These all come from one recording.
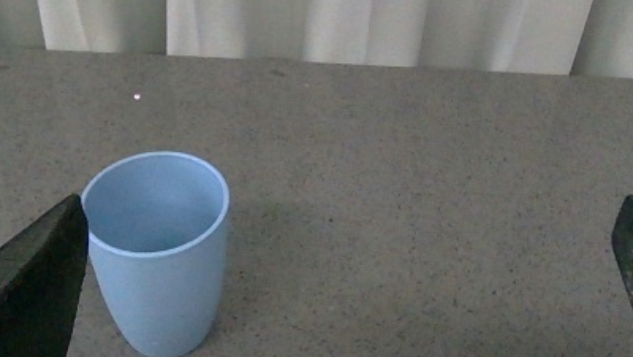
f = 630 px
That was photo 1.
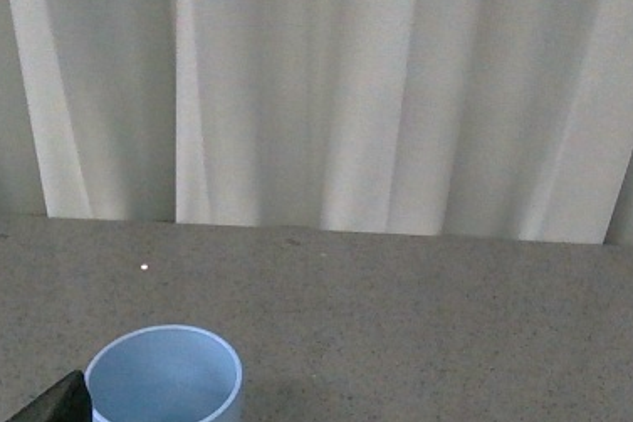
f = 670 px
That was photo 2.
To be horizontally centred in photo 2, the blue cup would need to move right.
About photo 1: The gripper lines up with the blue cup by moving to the left.
